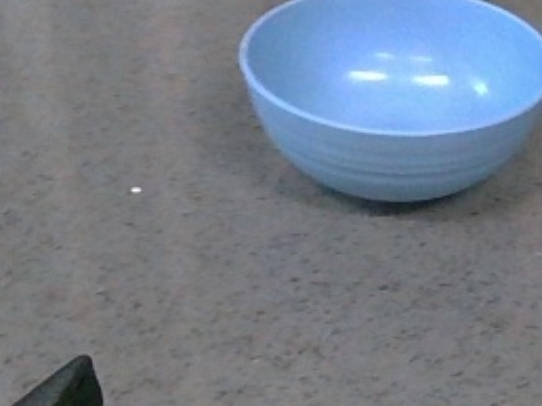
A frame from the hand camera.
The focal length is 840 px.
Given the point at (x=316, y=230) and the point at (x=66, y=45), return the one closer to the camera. The point at (x=316, y=230).
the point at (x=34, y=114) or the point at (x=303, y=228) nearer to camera The point at (x=303, y=228).
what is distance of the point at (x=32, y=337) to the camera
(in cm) 30.5 centimetres.
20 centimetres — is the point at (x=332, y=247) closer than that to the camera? No.
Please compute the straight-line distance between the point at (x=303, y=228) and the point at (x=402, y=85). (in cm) 10.7 centimetres.
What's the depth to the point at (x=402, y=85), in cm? 41.4 centimetres.
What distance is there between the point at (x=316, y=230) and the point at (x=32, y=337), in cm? 11.7 centimetres.
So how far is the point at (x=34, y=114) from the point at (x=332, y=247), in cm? 18.3 centimetres.
